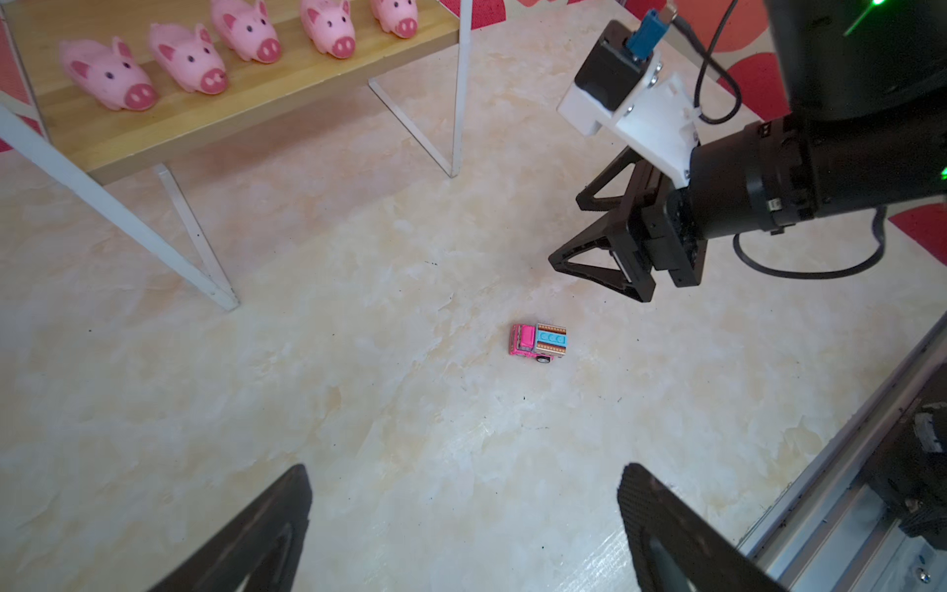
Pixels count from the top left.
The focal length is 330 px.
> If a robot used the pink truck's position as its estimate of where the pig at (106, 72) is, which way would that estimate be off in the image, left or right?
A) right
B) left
A) right
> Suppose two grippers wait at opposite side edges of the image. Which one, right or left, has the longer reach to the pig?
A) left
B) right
B) right
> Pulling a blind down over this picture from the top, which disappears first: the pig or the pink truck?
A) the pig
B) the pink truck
A) the pig
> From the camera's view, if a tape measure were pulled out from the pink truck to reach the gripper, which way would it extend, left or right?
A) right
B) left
B) left
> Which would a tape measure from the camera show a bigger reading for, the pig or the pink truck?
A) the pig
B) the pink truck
B) the pink truck
